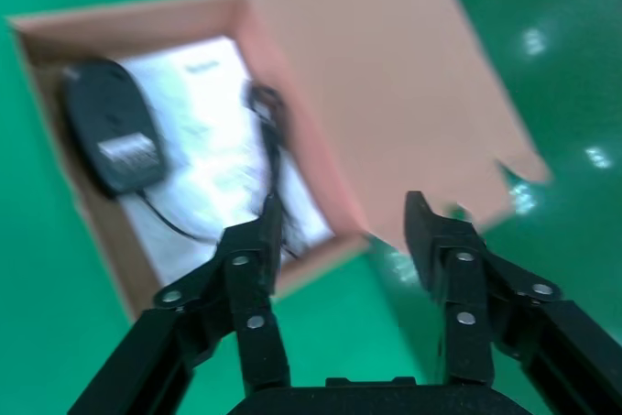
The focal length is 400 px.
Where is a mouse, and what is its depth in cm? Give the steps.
Position in the image: (113, 126)
Edges: (85, 61), (138, 191)
Apparent span = sqrt((138 - 85)**2 + (191 - 61)**2) = 140 px
Physical span ~ 10.3 cm
Depth = focal length * physical span / apparent span = 400 * 10.3 / 140 = 29.4 cm
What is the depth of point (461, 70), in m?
0.410
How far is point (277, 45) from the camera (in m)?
0.333
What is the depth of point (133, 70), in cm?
33.4
